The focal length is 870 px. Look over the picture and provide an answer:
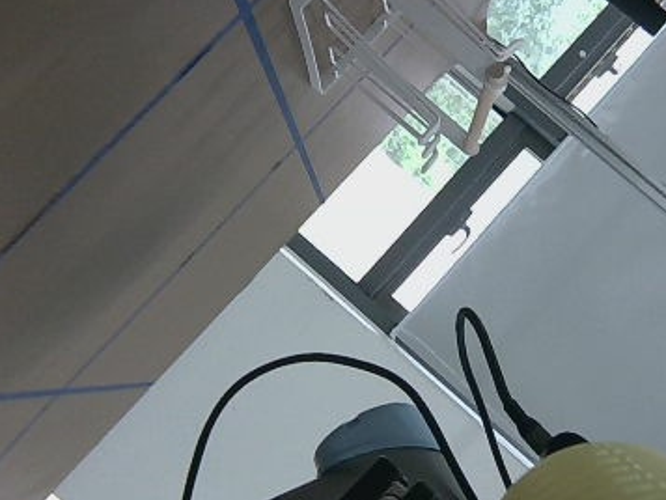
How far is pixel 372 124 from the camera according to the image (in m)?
1.307

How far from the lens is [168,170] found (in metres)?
0.788

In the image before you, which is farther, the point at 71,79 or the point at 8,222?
the point at 8,222

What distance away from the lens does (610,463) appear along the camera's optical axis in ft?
0.523

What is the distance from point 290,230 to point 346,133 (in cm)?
24.1

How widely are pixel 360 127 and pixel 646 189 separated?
51.9 centimetres

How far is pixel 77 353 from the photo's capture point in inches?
38.15

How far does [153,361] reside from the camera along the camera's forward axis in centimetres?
130.4

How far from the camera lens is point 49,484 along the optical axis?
133.4 cm

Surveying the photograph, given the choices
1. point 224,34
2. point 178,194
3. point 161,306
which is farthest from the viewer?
point 161,306

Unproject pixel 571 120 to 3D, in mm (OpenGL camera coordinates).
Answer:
(402, 219, -1428)

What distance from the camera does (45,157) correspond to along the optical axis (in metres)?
0.594

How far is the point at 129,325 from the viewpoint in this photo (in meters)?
1.051

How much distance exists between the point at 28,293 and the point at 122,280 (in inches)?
6.81

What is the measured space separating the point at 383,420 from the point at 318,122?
1.813 ft

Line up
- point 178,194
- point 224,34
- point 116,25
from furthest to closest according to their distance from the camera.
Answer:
point 178,194
point 224,34
point 116,25

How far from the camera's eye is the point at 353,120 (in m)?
1.191

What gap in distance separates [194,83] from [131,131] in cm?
6.6

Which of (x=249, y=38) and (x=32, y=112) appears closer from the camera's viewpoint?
(x=32, y=112)

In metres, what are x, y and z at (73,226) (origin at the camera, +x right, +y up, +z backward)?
(-0.202, 0.019, -0.712)

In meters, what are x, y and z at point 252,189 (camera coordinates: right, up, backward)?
(-0.094, 0.072, -1.051)

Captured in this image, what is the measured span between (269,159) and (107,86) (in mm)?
431

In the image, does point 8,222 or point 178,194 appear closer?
point 8,222
